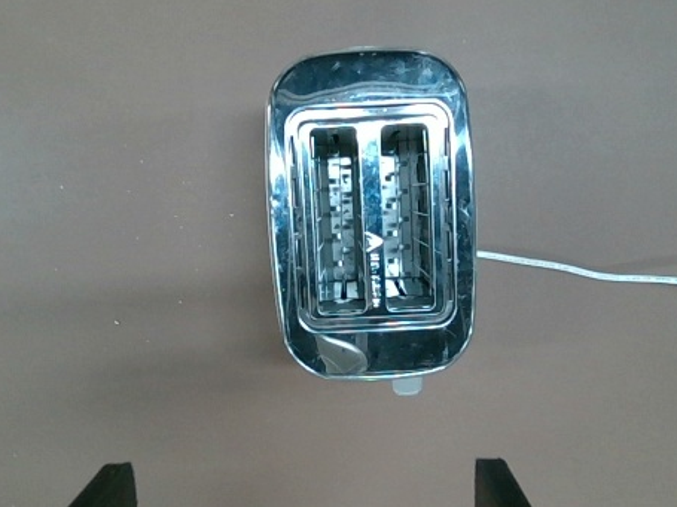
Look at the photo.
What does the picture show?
A shiny two-slot toaster with a light-colored cord is seen from above on a plain grayish-brown surface, with two dark gripper tips at the bottom edge.
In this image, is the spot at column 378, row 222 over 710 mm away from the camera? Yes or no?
no
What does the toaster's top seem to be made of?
Shiny, polished metal
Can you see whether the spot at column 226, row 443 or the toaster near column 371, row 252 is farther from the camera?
spot at column 226, row 443
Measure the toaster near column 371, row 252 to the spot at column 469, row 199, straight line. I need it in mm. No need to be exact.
83
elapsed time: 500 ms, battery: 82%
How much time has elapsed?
The elapsed time is 500 ms.
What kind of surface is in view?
A plain, smooth grayish-brown surface
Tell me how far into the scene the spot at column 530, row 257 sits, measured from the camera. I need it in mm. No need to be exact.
609
